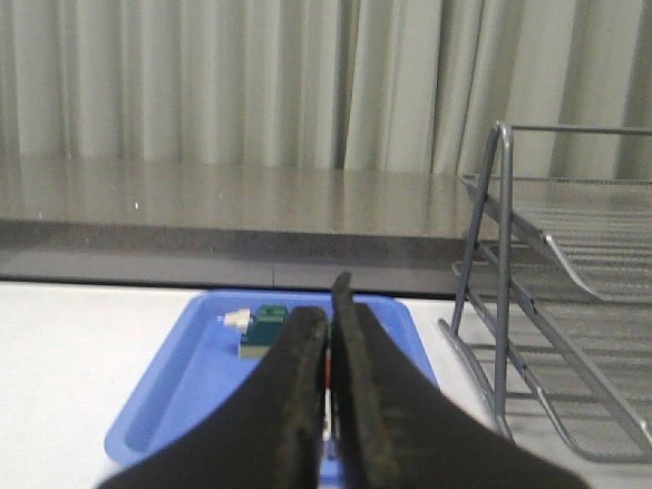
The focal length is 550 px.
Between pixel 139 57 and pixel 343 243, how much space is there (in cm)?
83.0

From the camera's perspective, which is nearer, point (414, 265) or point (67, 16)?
point (414, 265)

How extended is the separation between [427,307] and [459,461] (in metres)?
0.700

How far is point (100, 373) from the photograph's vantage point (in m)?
0.560

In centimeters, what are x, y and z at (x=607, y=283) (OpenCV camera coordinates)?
(21.3, 2.9, 41.6)

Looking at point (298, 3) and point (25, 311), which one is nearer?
point (25, 311)

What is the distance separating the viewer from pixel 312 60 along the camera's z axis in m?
1.296

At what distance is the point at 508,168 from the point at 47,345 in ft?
1.685

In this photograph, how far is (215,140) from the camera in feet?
4.353

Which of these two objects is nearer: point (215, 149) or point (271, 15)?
point (271, 15)

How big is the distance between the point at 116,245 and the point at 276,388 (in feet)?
2.402

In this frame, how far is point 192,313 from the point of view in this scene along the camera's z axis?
633 mm

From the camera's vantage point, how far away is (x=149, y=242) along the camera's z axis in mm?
756

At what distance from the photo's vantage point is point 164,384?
0.505m

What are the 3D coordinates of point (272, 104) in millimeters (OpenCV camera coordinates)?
(-129, -338, 1299)

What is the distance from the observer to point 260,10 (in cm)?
126.2

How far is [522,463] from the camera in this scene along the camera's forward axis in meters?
0.062

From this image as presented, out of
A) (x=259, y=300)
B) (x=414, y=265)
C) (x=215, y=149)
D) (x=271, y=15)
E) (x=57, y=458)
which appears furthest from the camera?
(x=215, y=149)

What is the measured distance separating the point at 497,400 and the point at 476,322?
214mm

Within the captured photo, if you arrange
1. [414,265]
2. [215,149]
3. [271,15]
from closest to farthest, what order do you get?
[414,265] → [271,15] → [215,149]

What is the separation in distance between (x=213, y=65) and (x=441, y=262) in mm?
797

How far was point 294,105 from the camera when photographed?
1337 millimetres

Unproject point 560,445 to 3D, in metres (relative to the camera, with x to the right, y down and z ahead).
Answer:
(0.200, 0.171, 0.480)
